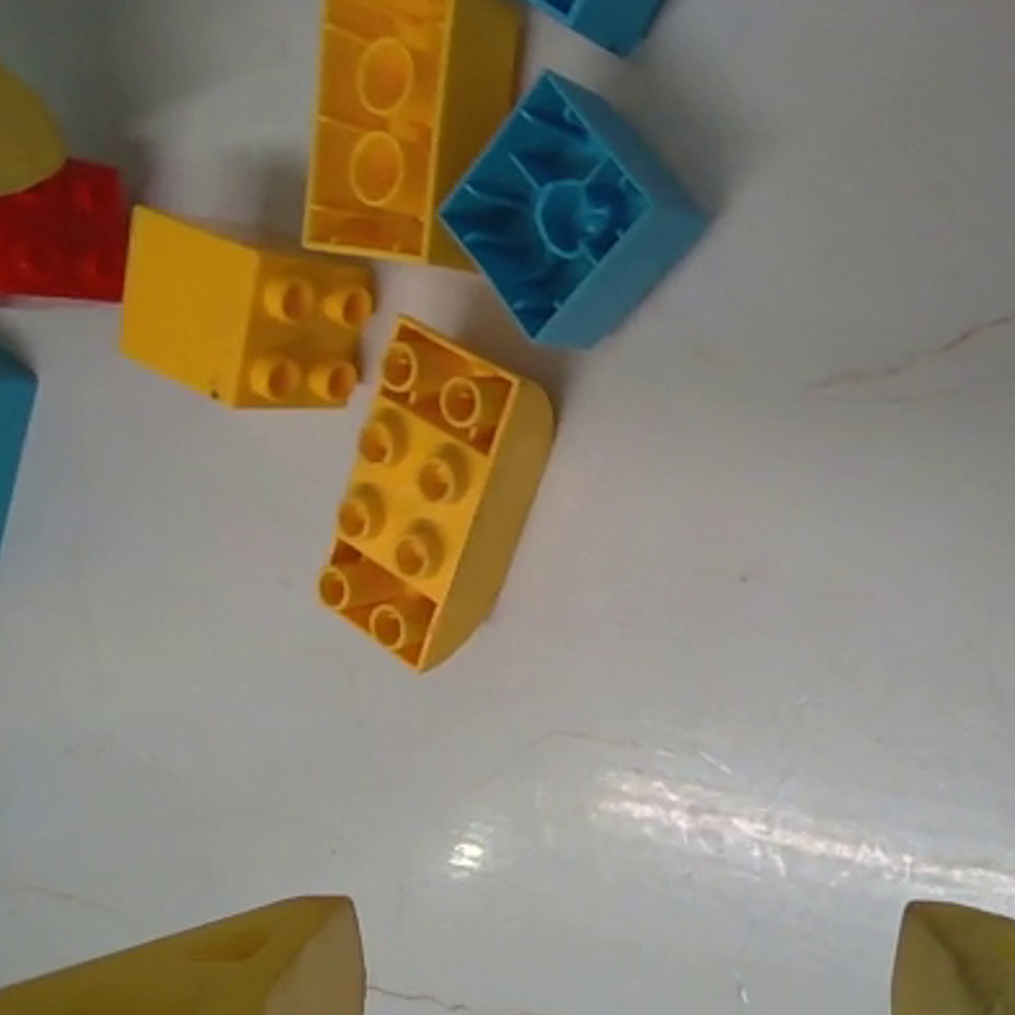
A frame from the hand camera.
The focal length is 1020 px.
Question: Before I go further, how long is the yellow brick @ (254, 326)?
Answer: 4.9 centimetres or so.

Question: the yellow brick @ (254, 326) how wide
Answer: Around 3.1 centimetres across.

